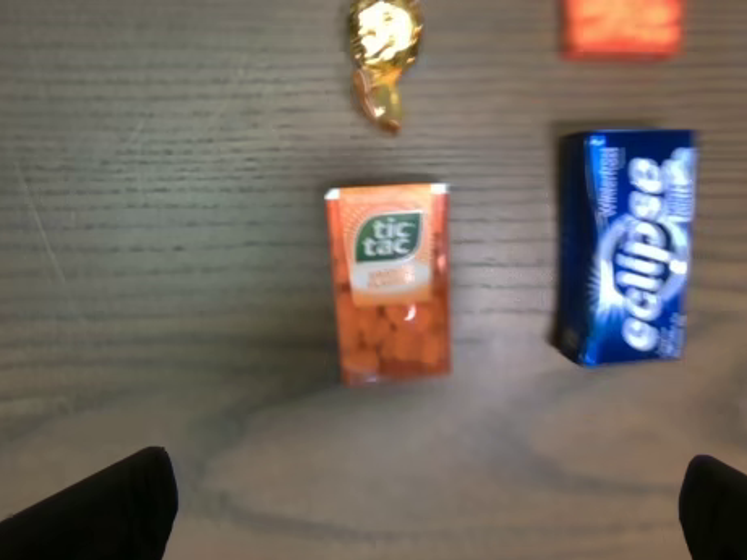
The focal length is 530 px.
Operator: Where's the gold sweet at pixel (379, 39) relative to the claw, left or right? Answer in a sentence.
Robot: Measured against the claw, the gold sweet at pixel (379, 39) lies left.
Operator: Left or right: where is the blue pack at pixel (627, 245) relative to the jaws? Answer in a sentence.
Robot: To grasp the blue pack at pixel (627, 245), the jaws have to slide right.
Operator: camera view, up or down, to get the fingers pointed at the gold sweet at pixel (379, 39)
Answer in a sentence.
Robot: Going by the hand-eye camera, the hand must shift toward the gold sweet at pixel (379, 39) up.
